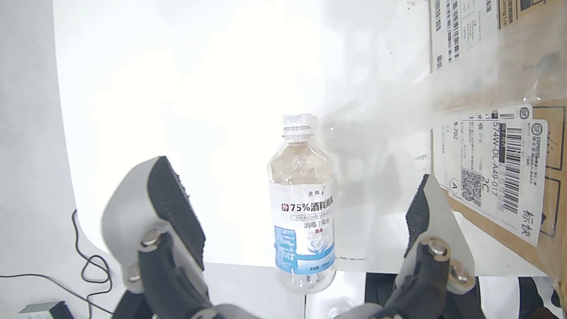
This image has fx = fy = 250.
| the bottle located at (300,171) long side | 17.7 cm |
